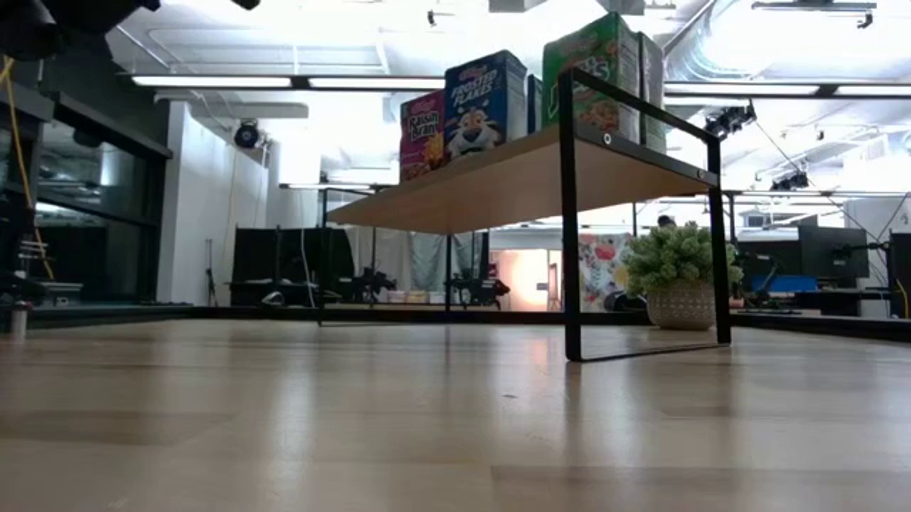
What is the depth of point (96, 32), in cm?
42.5
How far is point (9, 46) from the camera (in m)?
0.402
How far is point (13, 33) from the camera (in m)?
0.391
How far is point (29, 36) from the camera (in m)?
0.402
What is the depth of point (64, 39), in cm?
41.4
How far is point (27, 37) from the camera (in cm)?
40.2
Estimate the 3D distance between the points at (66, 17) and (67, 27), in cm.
0.8
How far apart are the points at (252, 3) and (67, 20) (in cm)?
15.4
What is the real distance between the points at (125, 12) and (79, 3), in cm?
3.3
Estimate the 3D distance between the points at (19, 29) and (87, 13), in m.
0.053
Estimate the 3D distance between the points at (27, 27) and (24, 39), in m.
0.012
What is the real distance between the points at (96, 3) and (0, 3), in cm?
6.6
